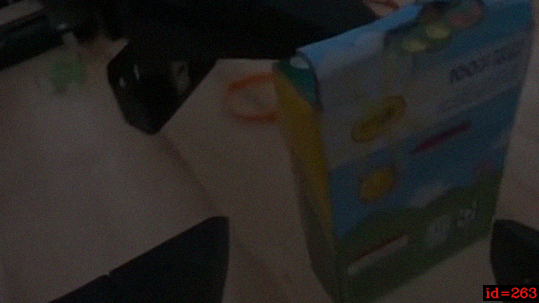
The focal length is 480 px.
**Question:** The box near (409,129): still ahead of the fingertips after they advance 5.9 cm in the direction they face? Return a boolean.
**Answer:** false

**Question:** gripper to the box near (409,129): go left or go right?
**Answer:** right

